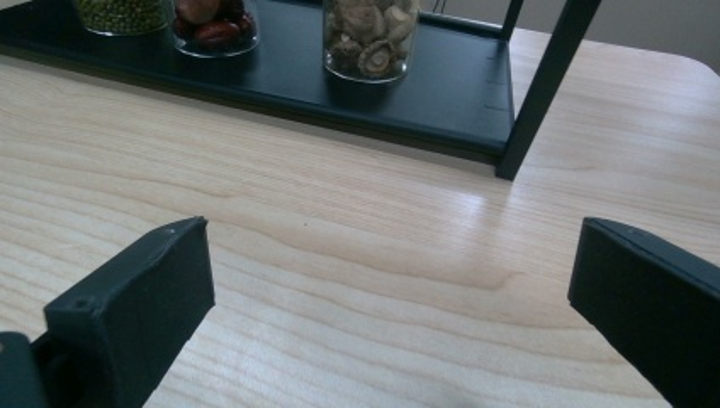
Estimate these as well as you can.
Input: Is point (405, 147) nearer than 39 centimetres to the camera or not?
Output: Yes.
